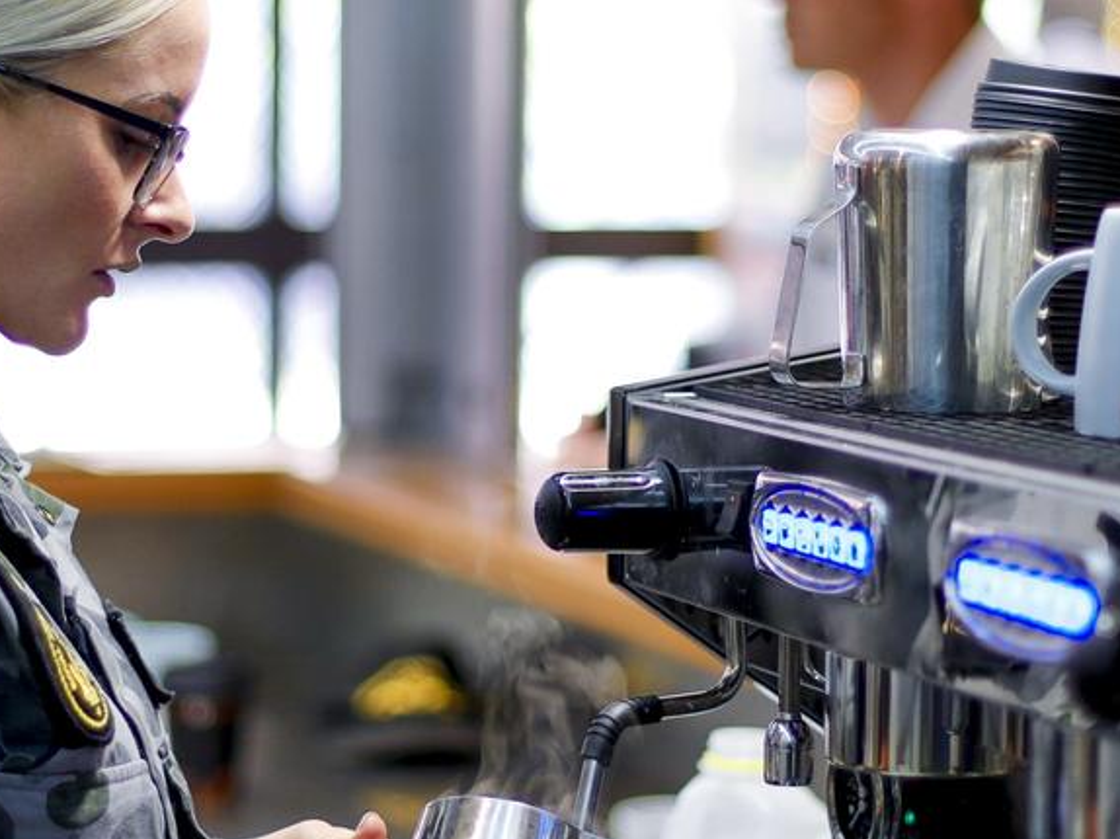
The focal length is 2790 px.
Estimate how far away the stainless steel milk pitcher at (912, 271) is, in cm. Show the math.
Edge pixels: (786, 257), (1046, 257)
True span ≈ 11.1 cm
Span in the image = 1046 - 786 = 260 px
Distance = focal length × true span / span in the image = 2790 × 11.1 / 260 = 119.1 cm
